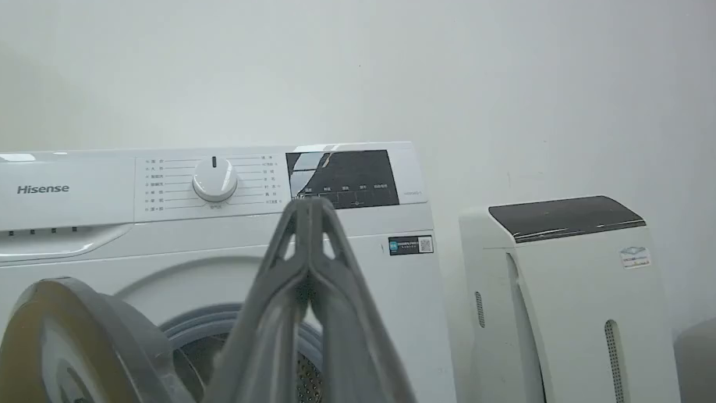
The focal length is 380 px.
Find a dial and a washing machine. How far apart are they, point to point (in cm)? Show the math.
Dial: at (214, 179), depth ≈ 47.2 cm
Washing machine: at (47, 209), depth ≈ 43.7 cm
Difference in the image plane ≈ 18.9 cm
Depth difference = 47.2 - 43.7 = 3.5 cm
Straight-line distance = sqrt(difference in the image plane^2 + depth difference^2) = sqrt(18.9^2 + 3.5^2) = 19.2 cm
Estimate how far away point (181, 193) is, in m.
0.474
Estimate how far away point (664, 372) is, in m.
0.761
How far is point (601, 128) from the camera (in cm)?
115.1
